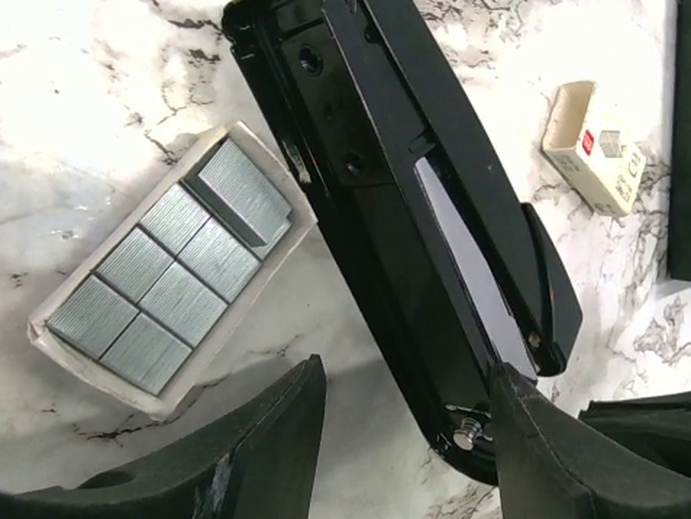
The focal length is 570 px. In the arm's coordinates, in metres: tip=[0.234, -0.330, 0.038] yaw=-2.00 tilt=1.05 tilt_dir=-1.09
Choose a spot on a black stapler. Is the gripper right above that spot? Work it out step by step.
Black stapler: at (452, 268)
Spot straight below the gripper: (347, 363)
Error right in the picture: about 0.013 m
Error up in the picture: about 0.028 m
Picture right, in the arm's axes = (cos(yaw), sin(yaw)) = (cos(-2.00), sin(-2.00)) = (-0.416, -0.909)
Picture up, in the arm's axes = (-sin(yaw), cos(yaw)) = (0.909, -0.416)
Move = error right * picture right + error up * picture up = 0.013 * (-0.416, -0.909) + 0.028 * (0.909, -0.416) = (0.020, -0.023) m
Goal = tip + move = (0.234, -0.330) + (0.020, -0.023) = (0.254, -0.353) m
Length of the move = sqrt(0.020^2 + (-0.023)^2) = 0.030 m
Lined up (within 0.02 m)? 0.030 >= 0.02, so no
